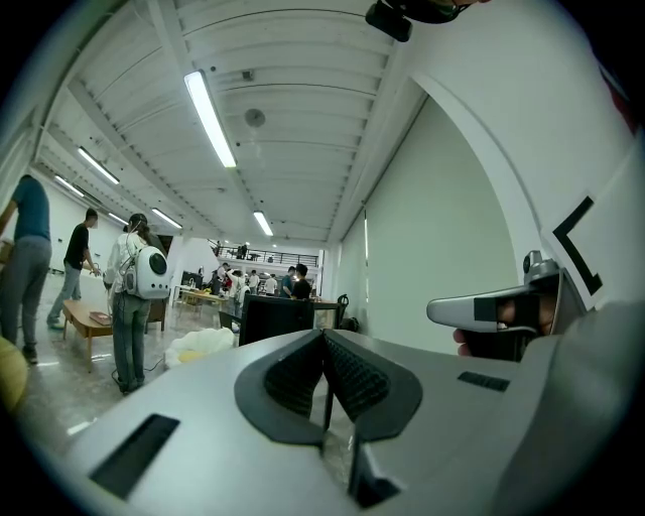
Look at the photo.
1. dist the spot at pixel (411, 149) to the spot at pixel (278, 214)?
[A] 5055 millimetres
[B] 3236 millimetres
[B] 3236 millimetres
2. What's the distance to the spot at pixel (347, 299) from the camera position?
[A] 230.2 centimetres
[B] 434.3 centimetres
[A] 230.2 centimetres
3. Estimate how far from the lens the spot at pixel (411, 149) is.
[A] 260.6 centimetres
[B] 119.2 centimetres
[B] 119.2 centimetres
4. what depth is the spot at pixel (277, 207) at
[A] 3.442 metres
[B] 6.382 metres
[A] 3.442 metres
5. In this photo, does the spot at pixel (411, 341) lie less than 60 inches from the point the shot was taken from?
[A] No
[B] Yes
[B] Yes
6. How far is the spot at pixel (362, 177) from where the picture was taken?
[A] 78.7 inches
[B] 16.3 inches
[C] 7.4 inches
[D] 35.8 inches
[A] 78.7 inches
